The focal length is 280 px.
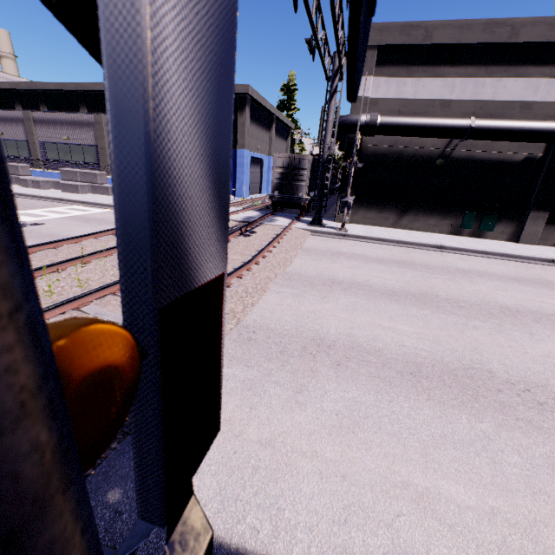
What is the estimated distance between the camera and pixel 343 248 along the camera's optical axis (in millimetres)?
13391

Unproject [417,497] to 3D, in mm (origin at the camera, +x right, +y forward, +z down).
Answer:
(1524, 3020, 2392)

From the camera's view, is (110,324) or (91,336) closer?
(91,336)

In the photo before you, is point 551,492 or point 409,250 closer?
point 551,492

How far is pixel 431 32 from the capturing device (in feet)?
48.2

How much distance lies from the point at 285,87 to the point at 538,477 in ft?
188

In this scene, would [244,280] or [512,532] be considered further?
[244,280]

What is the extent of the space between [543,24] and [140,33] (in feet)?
72.9

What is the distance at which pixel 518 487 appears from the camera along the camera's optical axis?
3.20 metres

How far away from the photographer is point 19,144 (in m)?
27.4

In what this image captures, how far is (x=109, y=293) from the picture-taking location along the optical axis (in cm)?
662

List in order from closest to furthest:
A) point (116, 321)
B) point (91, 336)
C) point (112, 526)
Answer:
1. point (91, 336)
2. point (112, 526)
3. point (116, 321)

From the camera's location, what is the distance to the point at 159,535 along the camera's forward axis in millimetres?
2539

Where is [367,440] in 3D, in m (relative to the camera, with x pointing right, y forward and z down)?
(1.18, 3.63, 2.13)

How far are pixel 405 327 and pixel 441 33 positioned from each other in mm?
17100

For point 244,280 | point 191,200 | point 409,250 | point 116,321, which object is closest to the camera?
point 191,200

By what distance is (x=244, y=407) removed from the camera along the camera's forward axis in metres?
3.99

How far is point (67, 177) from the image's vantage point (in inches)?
937

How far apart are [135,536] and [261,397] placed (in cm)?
378

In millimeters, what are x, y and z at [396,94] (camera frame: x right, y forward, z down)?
(6942, 16156, -10628)

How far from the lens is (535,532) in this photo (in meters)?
2.79

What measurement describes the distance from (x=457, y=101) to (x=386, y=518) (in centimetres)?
1986

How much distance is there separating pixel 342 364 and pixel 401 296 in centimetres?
425
